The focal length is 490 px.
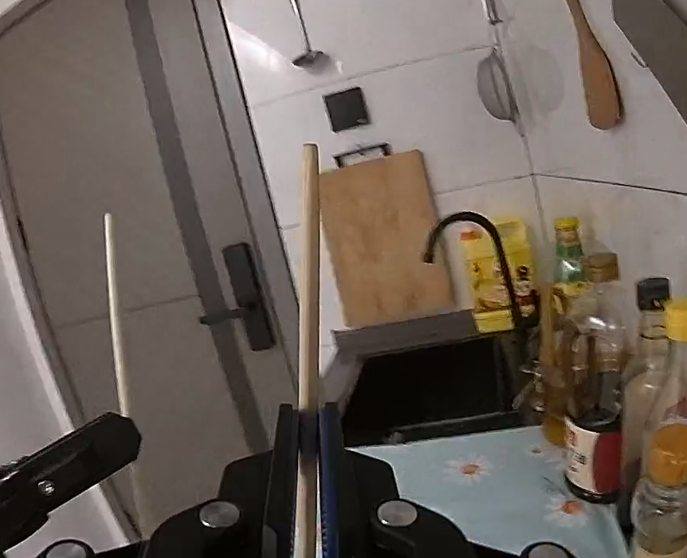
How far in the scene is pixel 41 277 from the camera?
136.1cm

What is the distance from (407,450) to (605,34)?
0.579m

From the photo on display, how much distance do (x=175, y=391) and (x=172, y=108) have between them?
2.637ft

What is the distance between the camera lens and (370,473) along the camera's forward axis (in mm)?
97

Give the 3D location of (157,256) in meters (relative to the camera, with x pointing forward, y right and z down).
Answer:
(1.267, -0.505, -0.065)

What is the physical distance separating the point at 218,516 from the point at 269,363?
122.3cm

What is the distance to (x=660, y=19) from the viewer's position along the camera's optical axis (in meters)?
0.260

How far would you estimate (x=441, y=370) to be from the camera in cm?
105.8

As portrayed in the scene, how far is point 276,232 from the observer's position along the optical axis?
1.177 m

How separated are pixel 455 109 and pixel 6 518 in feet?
3.530

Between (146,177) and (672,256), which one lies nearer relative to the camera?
(672,256)

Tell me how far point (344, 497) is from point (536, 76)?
2.686ft

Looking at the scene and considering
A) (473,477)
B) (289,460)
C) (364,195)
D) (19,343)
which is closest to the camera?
(289,460)

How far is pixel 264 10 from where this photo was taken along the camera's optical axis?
3.433ft

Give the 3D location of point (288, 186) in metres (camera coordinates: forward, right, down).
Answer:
(1.138, -0.129, -0.220)

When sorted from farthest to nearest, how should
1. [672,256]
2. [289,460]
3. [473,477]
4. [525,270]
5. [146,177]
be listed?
1. [146,177]
2. [525,270]
3. [473,477]
4. [672,256]
5. [289,460]

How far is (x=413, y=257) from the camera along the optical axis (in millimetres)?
1096

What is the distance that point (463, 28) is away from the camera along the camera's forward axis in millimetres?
969

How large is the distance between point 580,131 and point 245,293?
0.887 meters

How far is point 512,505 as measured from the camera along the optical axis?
484 millimetres

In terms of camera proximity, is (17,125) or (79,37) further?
(17,125)

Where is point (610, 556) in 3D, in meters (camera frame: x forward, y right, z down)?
(0.357, 0.260, 0.256)

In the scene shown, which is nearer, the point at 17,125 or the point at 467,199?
the point at 467,199
